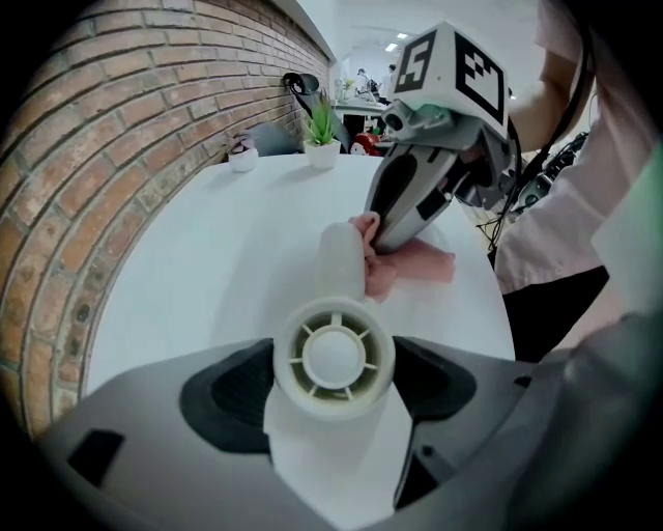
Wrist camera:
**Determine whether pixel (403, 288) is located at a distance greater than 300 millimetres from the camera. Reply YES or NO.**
NO

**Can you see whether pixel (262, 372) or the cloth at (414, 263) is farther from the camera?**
the cloth at (414, 263)

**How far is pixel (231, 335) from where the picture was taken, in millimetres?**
118 millimetres

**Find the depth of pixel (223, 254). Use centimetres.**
16.5 centimetres

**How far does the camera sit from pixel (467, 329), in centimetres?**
11.5 centimetres

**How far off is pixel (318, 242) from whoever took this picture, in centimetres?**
17.2 centimetres

